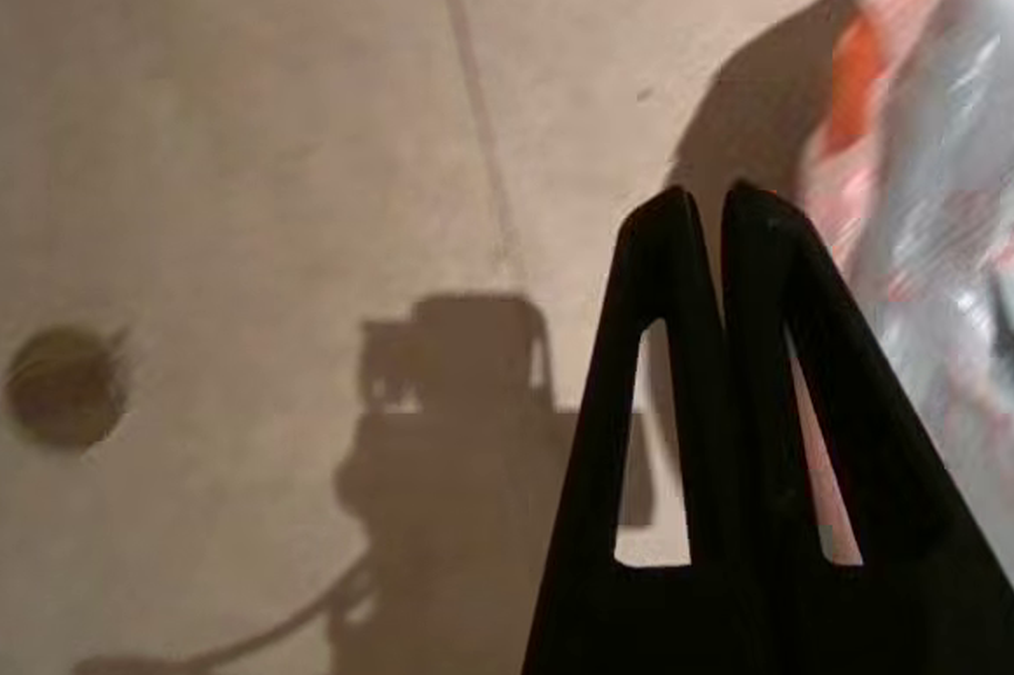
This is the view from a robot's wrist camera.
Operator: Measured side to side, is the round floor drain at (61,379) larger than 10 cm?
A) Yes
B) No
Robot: B)
